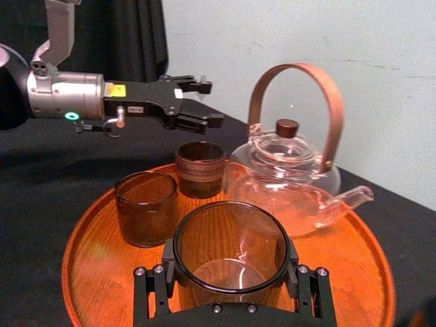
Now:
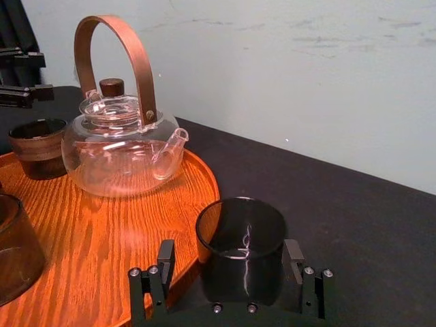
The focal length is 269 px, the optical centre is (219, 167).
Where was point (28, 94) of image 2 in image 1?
[206, 123]
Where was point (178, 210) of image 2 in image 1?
[337, 264]
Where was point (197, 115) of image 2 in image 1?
hidden
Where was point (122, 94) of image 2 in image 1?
[295, 136]
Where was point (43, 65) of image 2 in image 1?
[207, 92]
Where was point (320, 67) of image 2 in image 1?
out of view
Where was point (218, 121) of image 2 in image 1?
[351, 163]
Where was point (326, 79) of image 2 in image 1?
out of view
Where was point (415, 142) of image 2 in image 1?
out of view
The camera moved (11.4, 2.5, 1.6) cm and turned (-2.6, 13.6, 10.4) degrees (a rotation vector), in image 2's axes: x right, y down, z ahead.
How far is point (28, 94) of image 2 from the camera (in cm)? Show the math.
Match in image 1: (206, 123)
Lens distortion: small
Corrected for the turn = (206, 123) rotated by (2.6, -13.6, -10.4) degrees = (130, 117)
Parallax in x = 130 - 28 = 102 px
Pixels from centre = 130 - 219 = -89 px
Depth = (focal length * move right - pixels from centre * move ahead) / parallax = (269 * 11.4 - (-89) * 1.6) / 102 = (3066.6 - (-142.4)) / 102 = 3209 / 102 = 31.5 cm
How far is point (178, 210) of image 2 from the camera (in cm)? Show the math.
Match in image 1: (337, 264)
Lens distortion: small
Corrected for the turn = (337, 264) rotated by (2.6, -13.6, -10.4) degrees = (279, 228)
Parallax in x = 279 - 178 = 101 px
Pixels from centre = 279 - 219 = 60 px
Depth = (focal length * move right - pixels from centre * move ahead) / parallax = (269 * 11.4 - 60 * 1.6) / 101 = (3066.6 - 96) / 101 = 2970.6 / 101 = 29.4 cm
